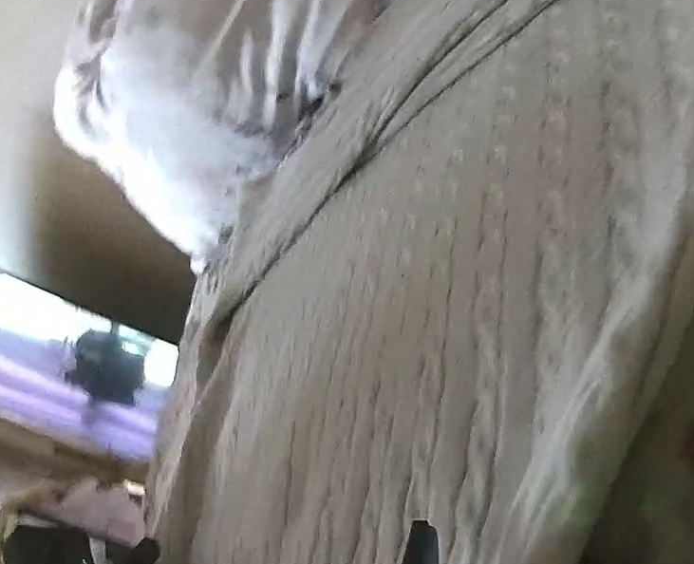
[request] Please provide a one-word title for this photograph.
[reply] Fabric
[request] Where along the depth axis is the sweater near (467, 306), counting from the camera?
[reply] approximately 17.6 centimetres
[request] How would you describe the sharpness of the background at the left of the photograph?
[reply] The background at the left is blurry and lacks fine detail.
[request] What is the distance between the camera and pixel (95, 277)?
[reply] approximately 114.5 centimetres
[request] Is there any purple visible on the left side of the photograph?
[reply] Yes, a purple area is visible on the left side.
